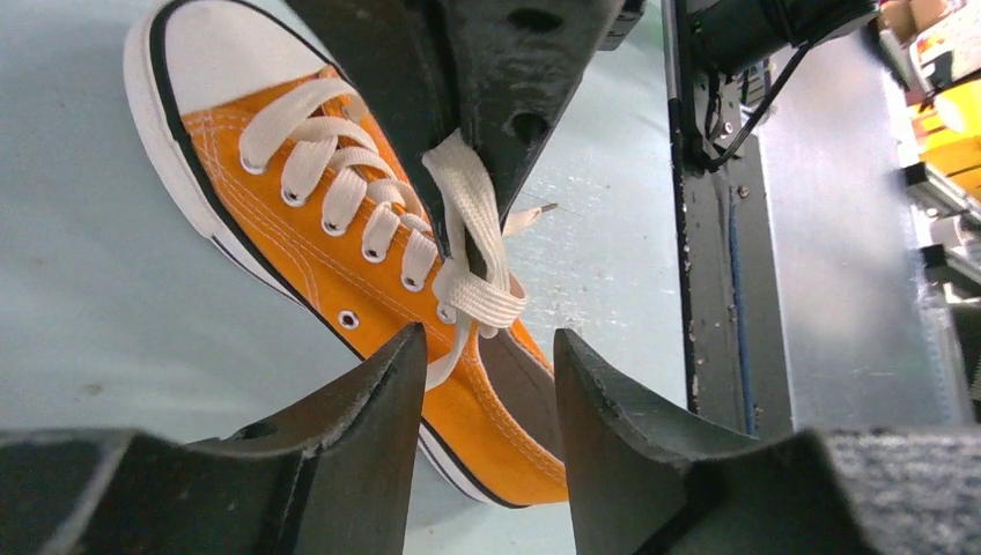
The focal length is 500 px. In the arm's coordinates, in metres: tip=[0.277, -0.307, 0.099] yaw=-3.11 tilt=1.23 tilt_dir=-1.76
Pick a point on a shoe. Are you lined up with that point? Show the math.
Shoe: pixel (274, 158)
Where the gripper would land, going straight down: (485, 337)
Offset right in the image: about -0.060 m
Offset up in the image: about 0.064 m
Image right, in the arm's axes = (cos(yaw), sin(yaw)) = (cos(-3.11), sin(-3.11)) = (-1.000, -0.032)
Image up, in the arm's axes = (-sin(yaw), cos(yaw)) = (0.032, -1.000)
Move = offset right * image right + offset up * image up = -0.060 * (-1.000, -0.032) + 0.064 * (0.032, -1.000) = (0.062, -0.062) m
Goal = tip + move = (0.277, -0.307) + (0.062, -0.062) = (0.339, -0.369) m
Length of the move = sqrt(0.062^2 + (-0.062)^2) = 0.088 m
Lined up (within 0.02 m)? 0.088 >= 0.02, so no
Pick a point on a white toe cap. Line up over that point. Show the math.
White toe cap: pixel (233, 54)
Where the gripper would land, going straight down: (485, 337)
Offset right in the image: about -0.078 m
Offset up in the image: about 0.100 m
Image right, in the arm's axes = (cos(yaw), sin(yaw)) = (cos(-3.11), sin(-3.11)) = (-1.000, -0.032)
Image up, in the arm's axes = (-sin(yaw), cos(yaw)) = (0.032, -1.000)
Move = offset right * image right + offset up * image up = -0.078 * (-1.000, -0.032) + 0.100 * (0.032, -1.000) = (0.081, -0.098) m
Goal = tip + move = (0.277, -0.307) + (0.081, -0.098) = (0.358, -0.405) m
Length of the move = sqrt(0.081^2 + (-0.098)^2) = 0.127 m
Lined up already (within 0.02 m)? 0.127 >= 0.02, so no
